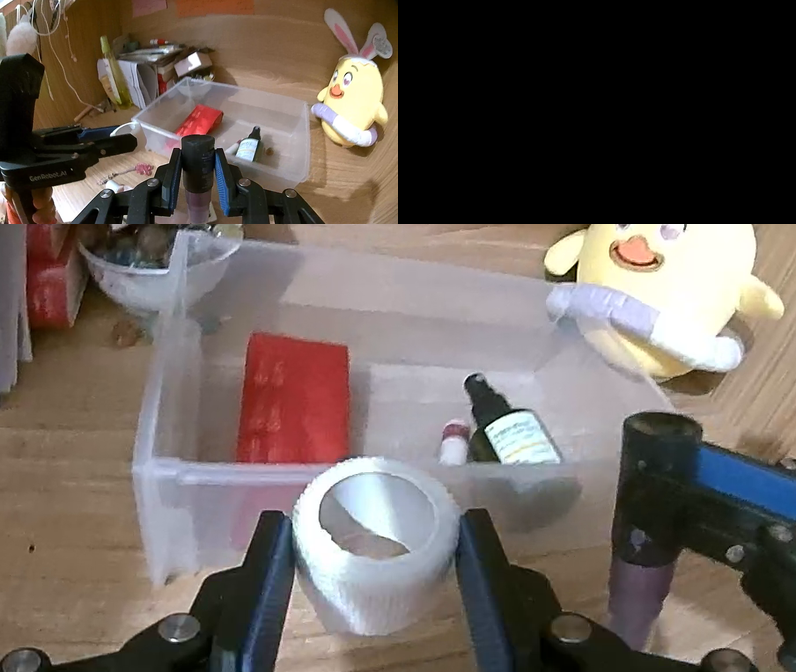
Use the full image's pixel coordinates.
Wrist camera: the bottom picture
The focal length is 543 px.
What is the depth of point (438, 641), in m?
0.22
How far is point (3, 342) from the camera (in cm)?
23.9
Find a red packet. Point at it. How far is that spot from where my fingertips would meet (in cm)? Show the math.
Where the fingertips would meet: pixel (376, 531), depth ≈ 13.1 cm
Red packet: pixel (294, 398), depth ≈ 27.3 cm
Ahead = object depth - fingertip depth = 27.3 - 13.1 = 14.2 cm
Right of the fingertips ≈ -4.2 cm
Down from the fingertips ≈ -3.1 cm
Distance = √(ahead² + right² + down²) = √(14.2² + (-4.2)² + (-3.1)²) = 15.1 cm
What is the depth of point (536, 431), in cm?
26.7
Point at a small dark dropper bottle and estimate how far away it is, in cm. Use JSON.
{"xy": [510, 429], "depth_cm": 26.8}
